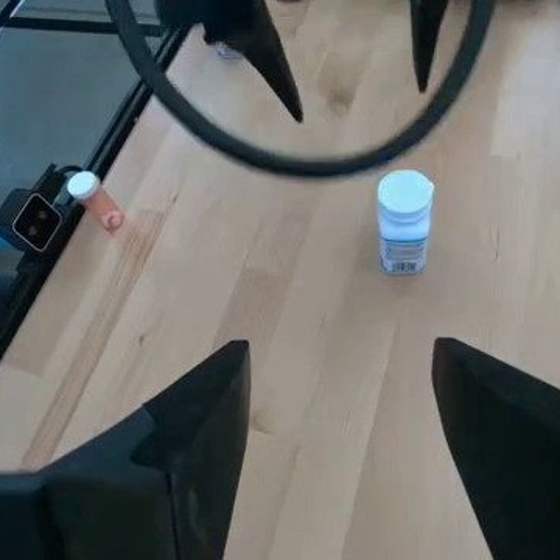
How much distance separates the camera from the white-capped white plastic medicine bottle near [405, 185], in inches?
14.4
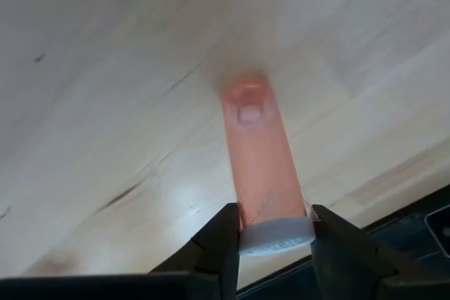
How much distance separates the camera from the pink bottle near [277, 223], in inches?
3.4
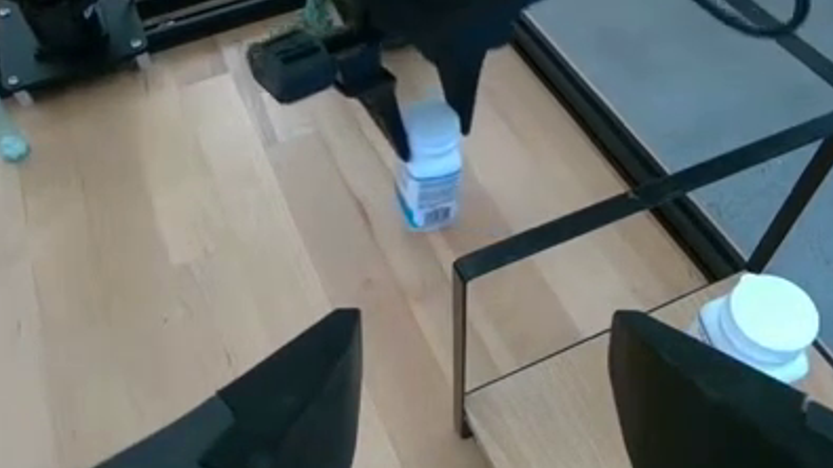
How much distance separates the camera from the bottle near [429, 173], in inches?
17.5
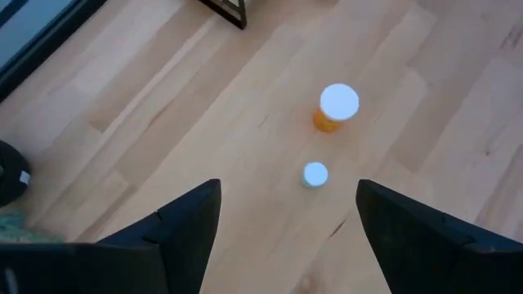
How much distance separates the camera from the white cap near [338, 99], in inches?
12.1
